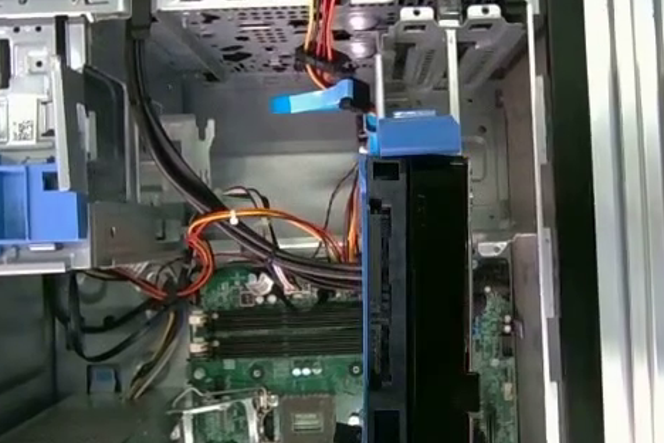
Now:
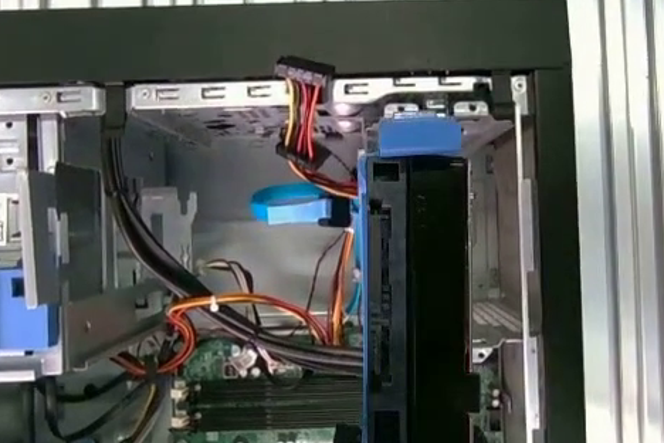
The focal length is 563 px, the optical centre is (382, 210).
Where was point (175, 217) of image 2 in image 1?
[193, 142]
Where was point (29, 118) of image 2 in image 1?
[57, 21]
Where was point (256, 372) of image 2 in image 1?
[272, 299]
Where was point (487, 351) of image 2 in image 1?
[502, 246]
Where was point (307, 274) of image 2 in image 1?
[320, 208]
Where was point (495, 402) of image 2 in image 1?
[507, 328]
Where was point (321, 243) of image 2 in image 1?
[335, 176]
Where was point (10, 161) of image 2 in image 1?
[40, 63]
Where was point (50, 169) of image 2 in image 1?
[78, 70]
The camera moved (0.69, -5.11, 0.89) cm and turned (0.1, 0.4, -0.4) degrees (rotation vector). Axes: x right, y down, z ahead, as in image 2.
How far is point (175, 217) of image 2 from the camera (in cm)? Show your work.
Match in image 1: (193, 142)
Lens distortion: small
With the camera's turn undone = (193, 142) rotated by (-0.1, -0.4, 0.4) degrees = (189, 142)
Parallax in y = 142 − 217 = -75 px
Pixels from centre = 142 − 210 = -68 px
Depth = (focal length × move down − pixels from centre × move ahead) / parallax = (563 × (-5.11) − (-68) × 0.89) / (-75) = (-2876.93 − (-60.52)) / (-75) = -2816.41 / (-75) = 37.6 cm
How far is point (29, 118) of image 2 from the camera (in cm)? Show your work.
Match in image 1: (57, 21)
Lens distortion: small
With the camera's turn undone = (57, 21) rotated by (-0.1, -0.4, 0.4) degrees = (53, 19)
Parallax in y = 19 − 118 = -99 px
Pixels from centre = 19 − 210 = -191 px
Depth = (focal length × move down − pixels from centre × move ahead) / parallax = (563 × (-5.11) − (-191) × 0.89) / (-99) = (-2876.93 − (-169.99)) / (-99) = -2706.94 / (-99) = 27.3 cm
